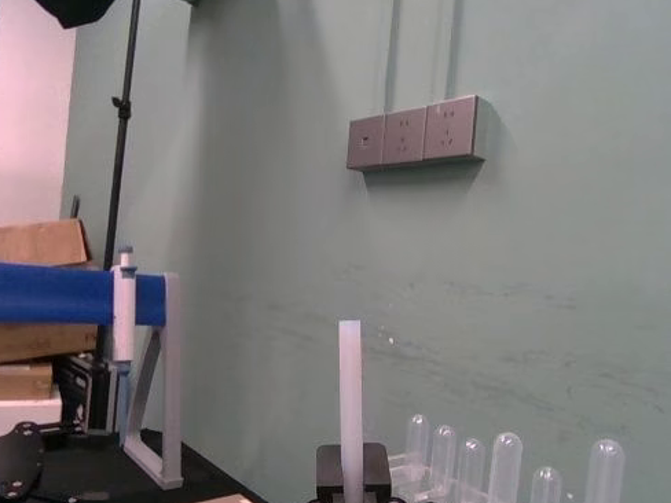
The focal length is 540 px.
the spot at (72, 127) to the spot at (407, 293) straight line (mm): 2177
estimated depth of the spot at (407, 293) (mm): 889
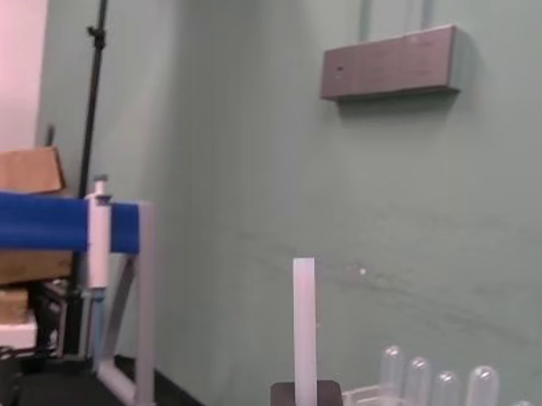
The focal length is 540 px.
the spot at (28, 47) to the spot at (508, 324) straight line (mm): 2511
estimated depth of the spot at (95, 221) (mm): 679
